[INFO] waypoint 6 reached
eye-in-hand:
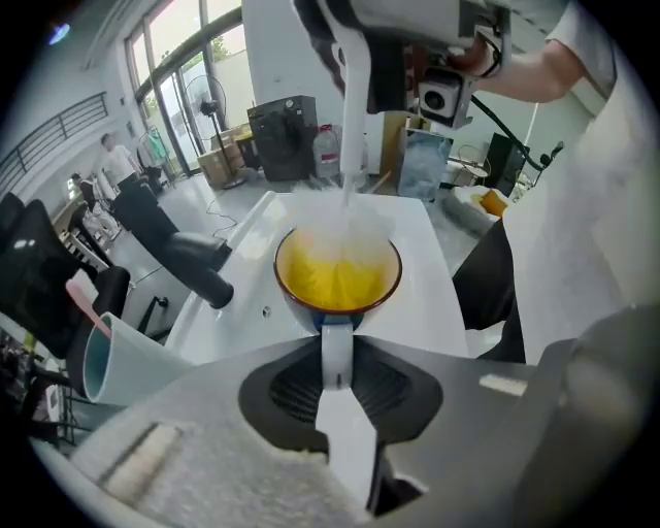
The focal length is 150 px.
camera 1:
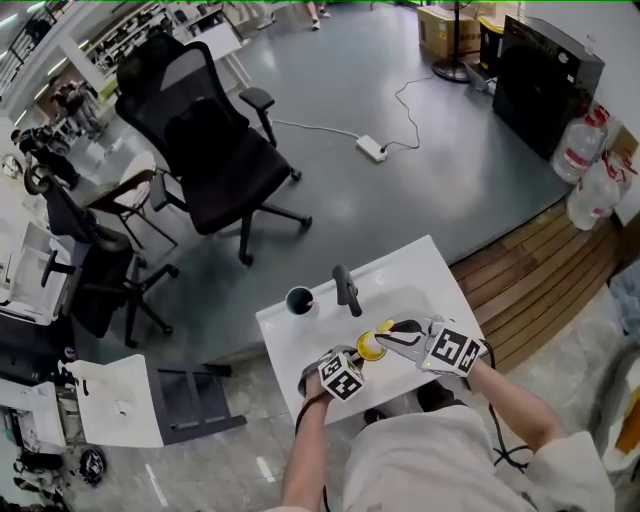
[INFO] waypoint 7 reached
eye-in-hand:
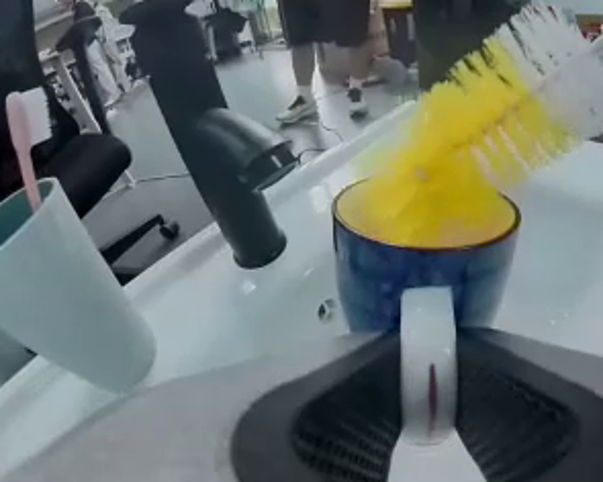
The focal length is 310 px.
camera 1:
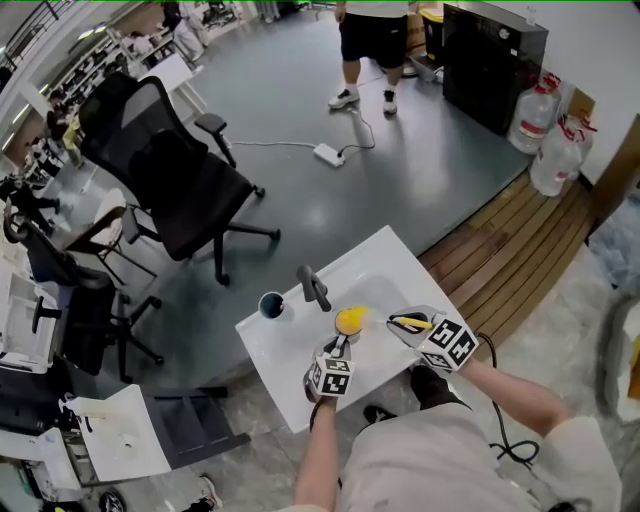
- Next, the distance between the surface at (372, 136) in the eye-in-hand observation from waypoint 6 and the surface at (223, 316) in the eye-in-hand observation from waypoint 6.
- I get 232.4 cm.
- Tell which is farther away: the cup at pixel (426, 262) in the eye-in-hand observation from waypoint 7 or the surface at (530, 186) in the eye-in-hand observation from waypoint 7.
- The surface at (530, 186) in the eye-in-hand observation from waypoint 7 is the more distant one.
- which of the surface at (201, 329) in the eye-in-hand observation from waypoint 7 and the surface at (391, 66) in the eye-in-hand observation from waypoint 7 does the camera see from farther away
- That would be the surface at (391, 66) in the eye-in-hand observation from waypoint 7.
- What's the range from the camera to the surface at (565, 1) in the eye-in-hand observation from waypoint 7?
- About 103.4 cm.
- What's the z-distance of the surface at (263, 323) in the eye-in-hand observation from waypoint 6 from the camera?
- Estimated at 19.3 cm.
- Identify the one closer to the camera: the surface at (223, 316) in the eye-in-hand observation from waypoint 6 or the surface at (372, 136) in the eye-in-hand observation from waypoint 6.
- The surface at (223, 316) in the eye-in-hand observation from waypoint 6, by the look of it.
